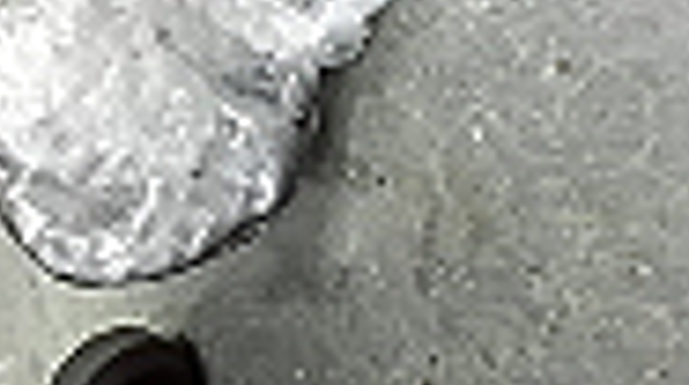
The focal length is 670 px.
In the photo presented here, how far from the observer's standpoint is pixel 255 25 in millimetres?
359

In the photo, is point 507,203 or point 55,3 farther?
point 507,203

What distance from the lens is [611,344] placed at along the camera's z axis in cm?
35.0

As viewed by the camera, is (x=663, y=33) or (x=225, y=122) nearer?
(x=663, y=33)

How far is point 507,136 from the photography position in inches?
14.26

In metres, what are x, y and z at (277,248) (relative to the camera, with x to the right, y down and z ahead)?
(-0.051, 0.042, 0.527)

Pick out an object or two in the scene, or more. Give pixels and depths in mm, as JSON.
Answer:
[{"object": "round black wheel", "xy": [129, 381], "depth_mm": 589}, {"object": "grey floor", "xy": [618, 166], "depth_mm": 324}, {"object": "trash bag", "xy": [144, 40], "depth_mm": 356}]

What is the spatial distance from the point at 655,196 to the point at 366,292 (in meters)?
0.21

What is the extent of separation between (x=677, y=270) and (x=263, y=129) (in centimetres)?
22.4

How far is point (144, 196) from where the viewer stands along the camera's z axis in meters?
0.39

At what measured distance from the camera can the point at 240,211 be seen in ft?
1.31

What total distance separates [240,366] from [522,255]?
0.32m

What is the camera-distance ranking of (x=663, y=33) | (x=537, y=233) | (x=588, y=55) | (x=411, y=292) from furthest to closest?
(x=411, y=292)
(x=537, y=233)
(x=588, y=55)
(x=663, y=33)

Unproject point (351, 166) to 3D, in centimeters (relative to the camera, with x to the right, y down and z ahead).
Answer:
(0.5, -1.8, 45.1)

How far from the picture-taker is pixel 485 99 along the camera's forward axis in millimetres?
366

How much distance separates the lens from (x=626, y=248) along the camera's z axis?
33.2 centimetres

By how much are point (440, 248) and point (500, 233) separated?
4.5 cm

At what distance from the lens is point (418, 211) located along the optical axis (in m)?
0.42
